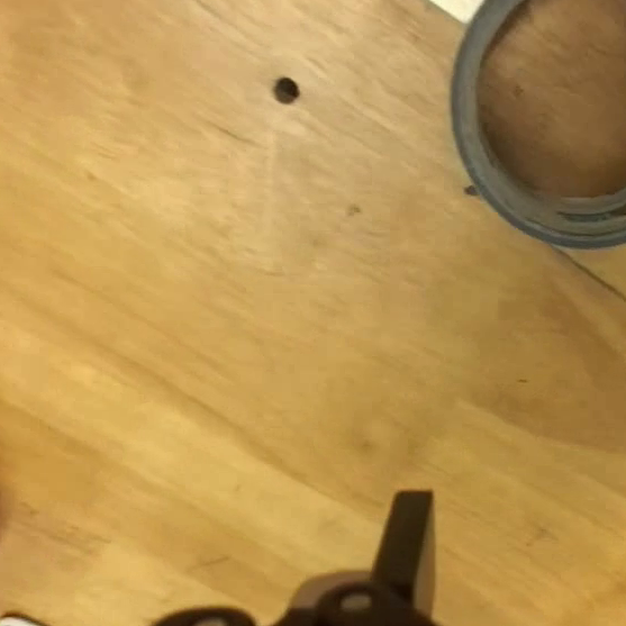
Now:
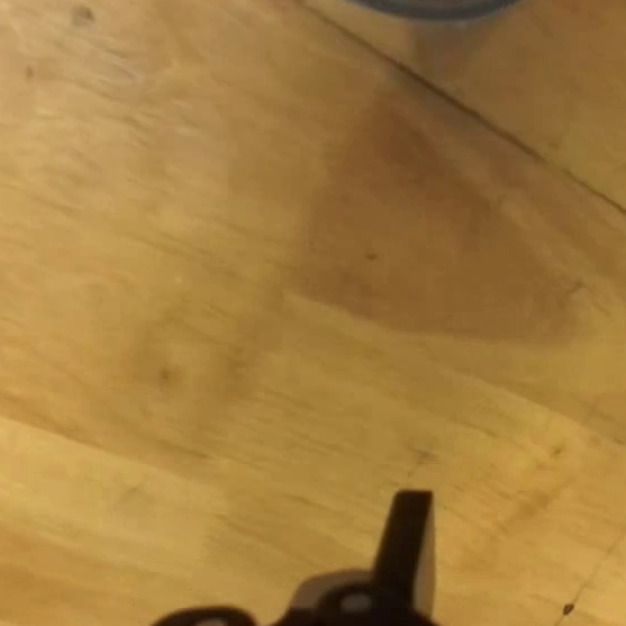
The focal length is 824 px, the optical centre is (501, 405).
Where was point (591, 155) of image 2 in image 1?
out of view
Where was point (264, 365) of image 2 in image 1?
[434, 448]
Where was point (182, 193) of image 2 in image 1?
[397, 326]
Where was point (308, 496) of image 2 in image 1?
[452, 547]
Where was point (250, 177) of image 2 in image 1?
[444, 318]
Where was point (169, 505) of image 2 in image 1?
[352, 536]
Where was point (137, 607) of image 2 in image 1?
hidden
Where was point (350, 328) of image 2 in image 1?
[499, 430]
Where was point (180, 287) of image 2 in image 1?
[385, 387]
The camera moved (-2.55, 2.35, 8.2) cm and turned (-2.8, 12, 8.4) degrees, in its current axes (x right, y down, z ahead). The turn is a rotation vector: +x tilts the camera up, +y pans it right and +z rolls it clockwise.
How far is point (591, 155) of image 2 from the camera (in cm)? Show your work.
Same point in image 1: out of view, so can't triangulate
Depth ≈ 26.3 cm
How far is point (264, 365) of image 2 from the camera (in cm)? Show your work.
Same point in image 1: (434, 448)
Lens distortion: small
With the camera's turn undone = (434, 448) rotated by (2.8, -12, -8.4) degrees = (260, 431)
Shift in y = 431 - 365 = 66 px
Pixels from centre = 431 - 405 = 26 px
Depth = (focal length · move down - pixels from centre · move ahead) / shift = (824 · 2.35 - 26 · 8.2) / 66 = (1936.4 - 213.2) / 66 = 1723.2 / 66 = 26.1 cm
